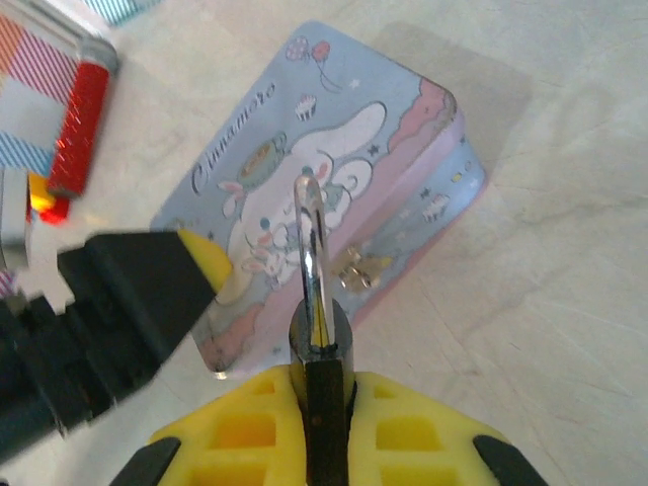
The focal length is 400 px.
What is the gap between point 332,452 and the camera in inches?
2.54

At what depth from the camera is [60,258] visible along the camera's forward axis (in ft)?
0.505

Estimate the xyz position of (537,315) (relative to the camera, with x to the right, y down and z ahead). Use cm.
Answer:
(10.6, 3.4, 19.1)

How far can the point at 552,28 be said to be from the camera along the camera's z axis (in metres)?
0.227

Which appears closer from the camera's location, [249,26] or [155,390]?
[155,390]

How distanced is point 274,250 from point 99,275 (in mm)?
77

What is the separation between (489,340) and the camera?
20.0cm

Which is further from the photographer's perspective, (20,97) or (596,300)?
(20,97)

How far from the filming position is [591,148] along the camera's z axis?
19.8 centimetres

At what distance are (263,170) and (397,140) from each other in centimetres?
7.8

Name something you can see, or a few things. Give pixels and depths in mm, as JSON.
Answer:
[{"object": "padlock", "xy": [322, 354], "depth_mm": 73}]

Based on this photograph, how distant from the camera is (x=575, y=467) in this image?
168 mm

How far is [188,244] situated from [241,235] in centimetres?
3.7

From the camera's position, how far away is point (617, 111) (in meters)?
0.196

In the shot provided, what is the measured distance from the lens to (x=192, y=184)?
25.0 centimetres

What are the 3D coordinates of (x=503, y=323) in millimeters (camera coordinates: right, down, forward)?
(93, 40, 199)

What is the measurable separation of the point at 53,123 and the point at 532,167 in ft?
2.432

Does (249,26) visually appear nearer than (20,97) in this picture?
Yes
